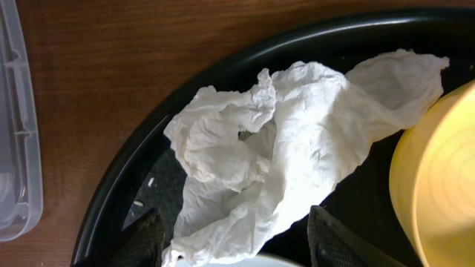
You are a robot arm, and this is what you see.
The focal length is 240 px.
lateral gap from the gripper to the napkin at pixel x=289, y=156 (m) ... 0.025 right
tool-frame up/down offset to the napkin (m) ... 0.014 up
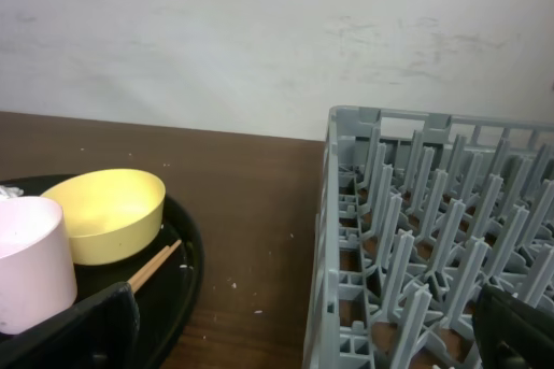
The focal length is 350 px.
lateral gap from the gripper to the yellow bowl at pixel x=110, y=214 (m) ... 0.218 left
